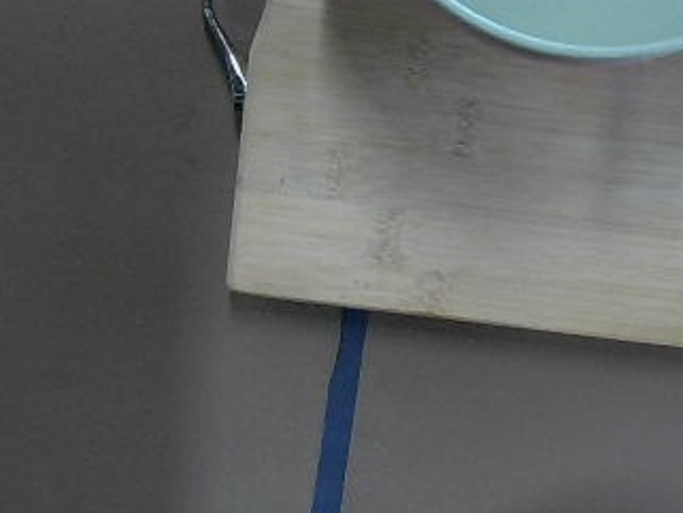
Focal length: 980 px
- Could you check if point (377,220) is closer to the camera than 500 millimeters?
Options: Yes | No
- Yes
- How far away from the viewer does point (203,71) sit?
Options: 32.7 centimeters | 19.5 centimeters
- 32.7 centimeters
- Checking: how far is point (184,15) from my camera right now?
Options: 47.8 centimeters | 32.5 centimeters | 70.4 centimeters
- 32.5 centimeters
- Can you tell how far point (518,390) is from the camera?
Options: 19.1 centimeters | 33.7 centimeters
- 33.7 centimeters
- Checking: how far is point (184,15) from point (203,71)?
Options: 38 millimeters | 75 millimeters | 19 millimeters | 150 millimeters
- 19 millimeters
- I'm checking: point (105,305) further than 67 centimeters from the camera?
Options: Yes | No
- No
